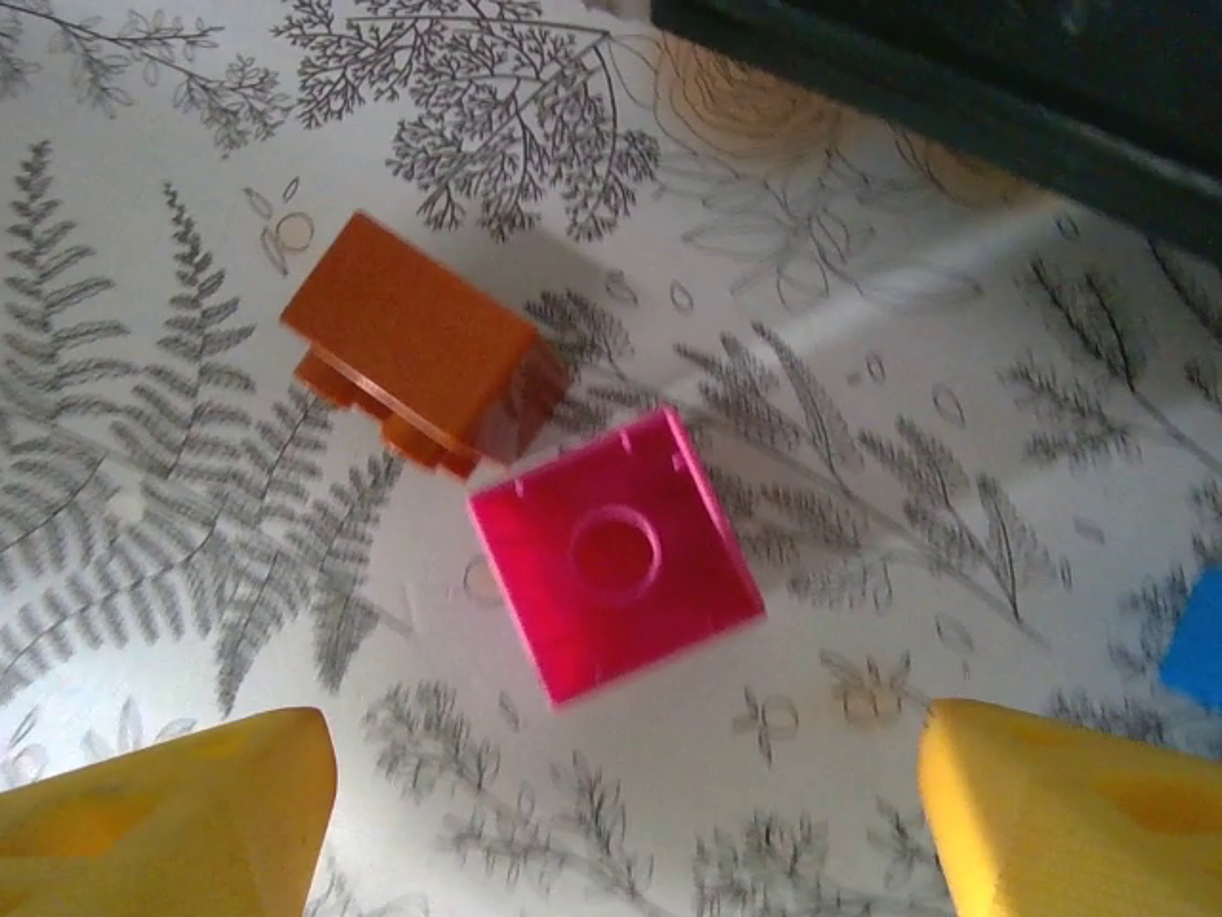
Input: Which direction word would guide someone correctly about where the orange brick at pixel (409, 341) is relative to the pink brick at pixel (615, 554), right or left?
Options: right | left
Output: left
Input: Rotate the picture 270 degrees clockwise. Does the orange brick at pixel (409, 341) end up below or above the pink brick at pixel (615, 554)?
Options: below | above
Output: below
